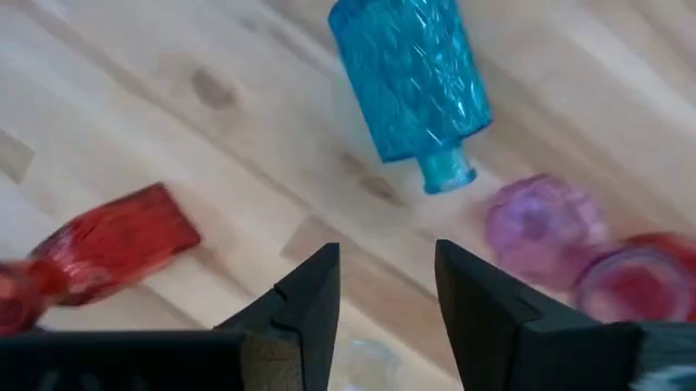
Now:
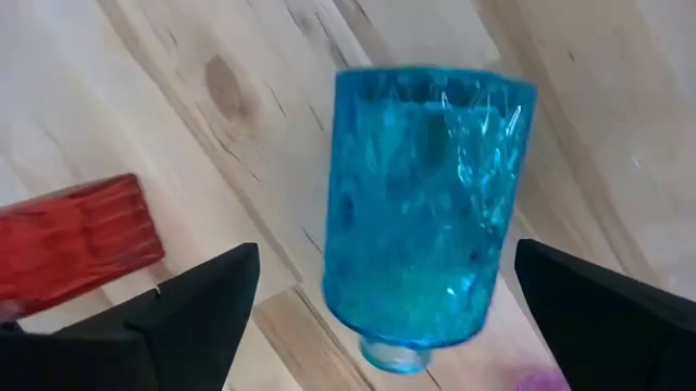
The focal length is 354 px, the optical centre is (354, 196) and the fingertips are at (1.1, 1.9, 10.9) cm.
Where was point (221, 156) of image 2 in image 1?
[222, 140]
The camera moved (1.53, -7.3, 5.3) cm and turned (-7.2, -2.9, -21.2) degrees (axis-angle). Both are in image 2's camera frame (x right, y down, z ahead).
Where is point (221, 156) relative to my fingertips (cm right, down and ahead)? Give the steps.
Match in image 1: (222, 140)
Lens distortion: small
Corrected for the turn = (222, 140) rotated by (7.2, 2.9, 21.2) degrees = (275, 53)
Shift in y = 53 - 156 = -103 px
Pixels from centre = 53 - 196 = -143 px
Depth = (focal length · move down - pixels from centre · move ahead) / shift = (354 · (-7.3) - (-143) · 5.3) / (-103) = (-2584.2 - (-757.9)) / (-103) = -1826.3 / (-103) = 17.7 cm
Right of the camera = (x - centre x) · depth / focal length = (221 - 354) · 17.7 / 354 = -6.6 cm
Down from the camera = (y - centre y) · depth / focal length = (156 - 196) · 17.7 / 354 = -2.0 cm
Offset = (right, down, depth) - fingertips = (-6.6, -2.0, 17.7) - (1.1, 1.9, 10.9) = (-7.7, -3.9, 6.8) cm
Would the fingertips close on that exact spot? no
